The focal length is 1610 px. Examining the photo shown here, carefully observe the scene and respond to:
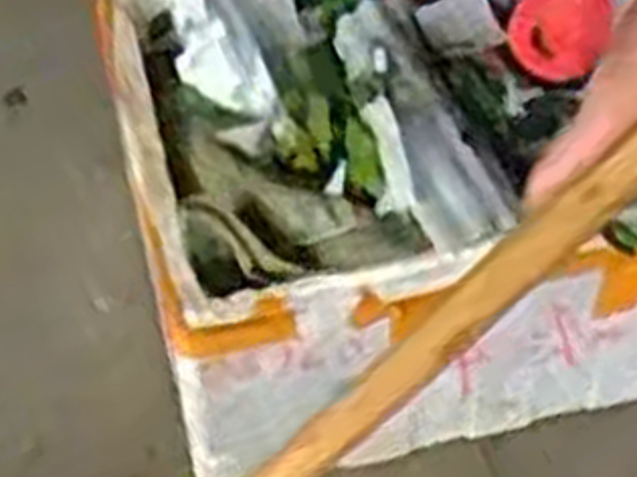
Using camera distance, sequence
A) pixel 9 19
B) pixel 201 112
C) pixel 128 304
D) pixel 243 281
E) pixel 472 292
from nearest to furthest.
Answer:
pixel 472 292
pixel 243 281
pixel 201 112
pixel 128 304
pixel 9 19

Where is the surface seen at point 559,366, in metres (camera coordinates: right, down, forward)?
(0.226, 0.121, 1.501)

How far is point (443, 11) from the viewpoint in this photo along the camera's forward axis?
1.522 metres

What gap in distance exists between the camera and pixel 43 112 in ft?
5.835

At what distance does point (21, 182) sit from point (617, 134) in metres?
1.122

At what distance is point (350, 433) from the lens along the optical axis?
888 mm

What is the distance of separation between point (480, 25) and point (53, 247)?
51.0 cm

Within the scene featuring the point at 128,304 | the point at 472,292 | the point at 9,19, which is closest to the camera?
the point at 472,292

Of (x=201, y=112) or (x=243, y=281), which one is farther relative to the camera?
(x=201, y=112)

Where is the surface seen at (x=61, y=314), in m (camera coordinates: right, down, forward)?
(-0.260, 0.077, 1.669)

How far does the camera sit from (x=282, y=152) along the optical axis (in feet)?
4.548

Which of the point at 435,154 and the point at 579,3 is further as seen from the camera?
the point at 579,3

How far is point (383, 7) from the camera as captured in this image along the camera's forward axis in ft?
4.913

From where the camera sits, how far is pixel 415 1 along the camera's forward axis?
5.020 feet

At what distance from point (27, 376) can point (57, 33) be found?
0.568 metres

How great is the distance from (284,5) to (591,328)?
0.422 m

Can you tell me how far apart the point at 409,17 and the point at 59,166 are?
1.484 feet

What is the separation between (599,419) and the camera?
5.139 feet

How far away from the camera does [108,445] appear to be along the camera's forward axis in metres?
1.598

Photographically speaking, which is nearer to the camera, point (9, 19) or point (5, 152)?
point (5, 152)

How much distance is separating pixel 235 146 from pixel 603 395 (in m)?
0.444

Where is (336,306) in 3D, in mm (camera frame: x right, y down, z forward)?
(15, 56, 1329)

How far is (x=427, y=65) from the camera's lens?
142.2cm
